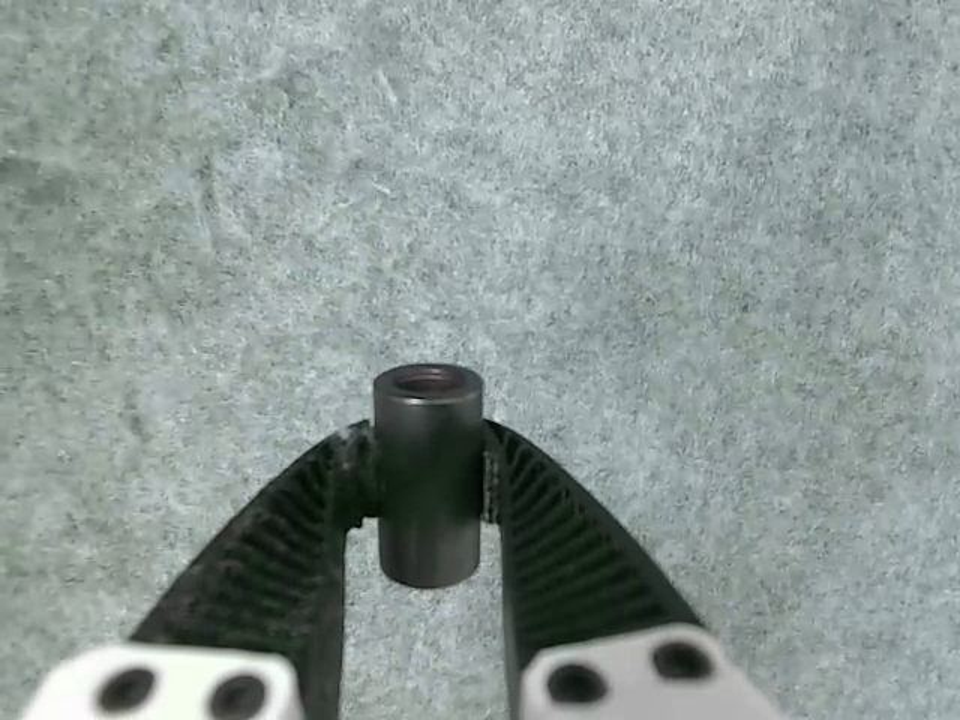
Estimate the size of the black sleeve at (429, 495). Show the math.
True size ≈ 4.3 cm
Edge pixels: (429, 363), (429, 587)
Size in the image = 587 - 363 = 224 px
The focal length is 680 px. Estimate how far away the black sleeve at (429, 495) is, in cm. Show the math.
Depth = focal length * true size / size in the image = 680 * 4.3 / 224 = 13.1 cm
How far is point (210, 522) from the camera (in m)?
0.21
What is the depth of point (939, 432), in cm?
24.2
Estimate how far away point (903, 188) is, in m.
0.23
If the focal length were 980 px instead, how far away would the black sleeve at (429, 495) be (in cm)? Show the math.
Depth = focal length * true size / size in the image = 980 * 4.3 / 224 = 18.8 cm
